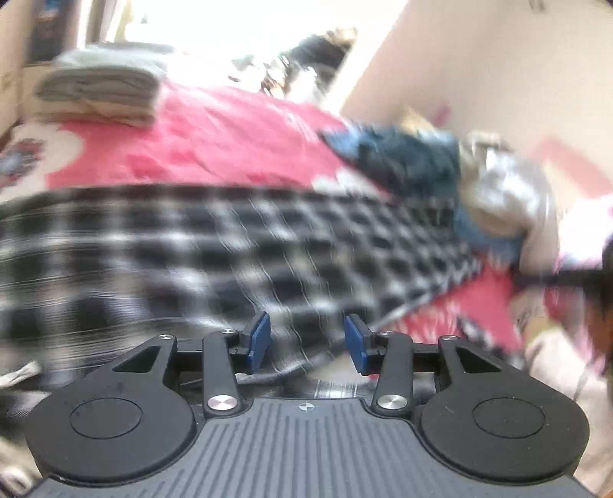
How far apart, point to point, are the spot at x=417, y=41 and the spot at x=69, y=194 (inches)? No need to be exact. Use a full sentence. The spot at x=417, y=41 and the spot at x=69, y=194 are 74in apart.
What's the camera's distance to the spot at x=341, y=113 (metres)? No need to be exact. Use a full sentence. The z-distance from the camera to the spot at x=341, y=113 is 1.66m.
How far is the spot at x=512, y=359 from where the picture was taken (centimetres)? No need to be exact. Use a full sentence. The distance between the lens and the spot at x=512, y=359 is 37cm.
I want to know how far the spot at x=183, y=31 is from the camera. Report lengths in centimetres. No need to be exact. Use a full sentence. The estimated depth of the spot at x=183, y=31 from the camera is 137cm.
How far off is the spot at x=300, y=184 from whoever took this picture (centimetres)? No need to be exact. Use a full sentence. The spot at x=300, y=184 sits 43cm from the camera.
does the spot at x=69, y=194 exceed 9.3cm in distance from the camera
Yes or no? yes
